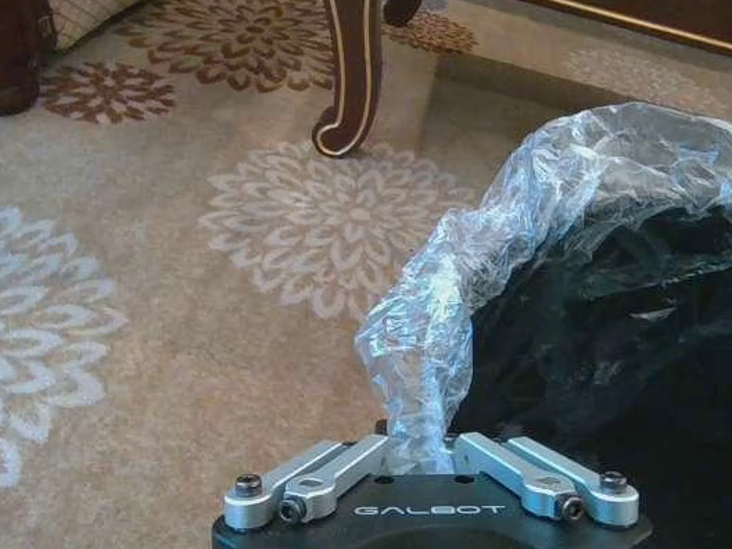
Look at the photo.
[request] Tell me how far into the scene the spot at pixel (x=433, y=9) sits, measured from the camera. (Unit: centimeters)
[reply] 163.5
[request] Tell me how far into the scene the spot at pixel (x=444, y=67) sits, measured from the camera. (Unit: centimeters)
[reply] 132.9
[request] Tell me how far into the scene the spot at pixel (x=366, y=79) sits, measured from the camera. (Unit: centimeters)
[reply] 86.3
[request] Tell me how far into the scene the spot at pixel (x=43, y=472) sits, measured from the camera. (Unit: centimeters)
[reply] 49.3
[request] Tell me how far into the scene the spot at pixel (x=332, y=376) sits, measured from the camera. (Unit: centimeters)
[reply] 62.1
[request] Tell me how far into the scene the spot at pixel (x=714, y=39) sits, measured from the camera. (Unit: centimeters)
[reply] 72.7
